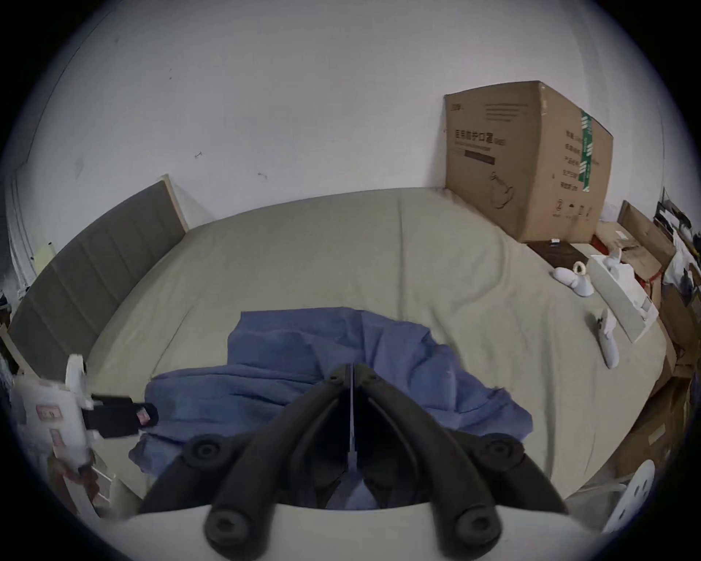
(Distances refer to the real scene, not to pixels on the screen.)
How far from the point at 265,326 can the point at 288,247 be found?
285 millimetres

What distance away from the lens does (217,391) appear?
0.251 m

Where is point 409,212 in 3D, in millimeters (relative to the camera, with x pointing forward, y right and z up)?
(677, 203, 237)

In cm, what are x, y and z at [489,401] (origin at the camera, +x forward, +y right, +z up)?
(20.1, 18.2, -15.8)

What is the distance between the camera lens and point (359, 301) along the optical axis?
0.378 meters

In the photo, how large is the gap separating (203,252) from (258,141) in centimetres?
57.3

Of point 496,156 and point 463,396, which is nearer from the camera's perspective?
point 463,396

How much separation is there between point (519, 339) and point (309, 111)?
1067mm

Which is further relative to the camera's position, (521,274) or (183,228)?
(183,228)

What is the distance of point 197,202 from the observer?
909mm

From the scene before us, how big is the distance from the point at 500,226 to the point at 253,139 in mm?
1098

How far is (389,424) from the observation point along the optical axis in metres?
0.062

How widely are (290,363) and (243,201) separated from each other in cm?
97.6

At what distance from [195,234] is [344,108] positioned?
0.949 metres

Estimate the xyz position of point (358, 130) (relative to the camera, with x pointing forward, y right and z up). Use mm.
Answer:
(782, 37, 681)

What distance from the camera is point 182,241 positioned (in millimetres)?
834

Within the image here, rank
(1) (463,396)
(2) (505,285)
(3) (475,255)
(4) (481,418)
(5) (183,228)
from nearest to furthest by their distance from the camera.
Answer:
(4) (481,418), (1) (463,396), (2) (505,285), (3) (475,255), (5) (183,228)

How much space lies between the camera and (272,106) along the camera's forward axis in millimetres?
670

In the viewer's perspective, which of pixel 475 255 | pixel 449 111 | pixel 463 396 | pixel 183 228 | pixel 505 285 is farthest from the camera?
pixel 183 228

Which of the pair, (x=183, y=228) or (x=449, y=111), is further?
(x=183, y=228)

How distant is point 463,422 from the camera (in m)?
0.191

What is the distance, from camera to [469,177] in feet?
2.325

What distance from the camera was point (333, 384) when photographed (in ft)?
0.287
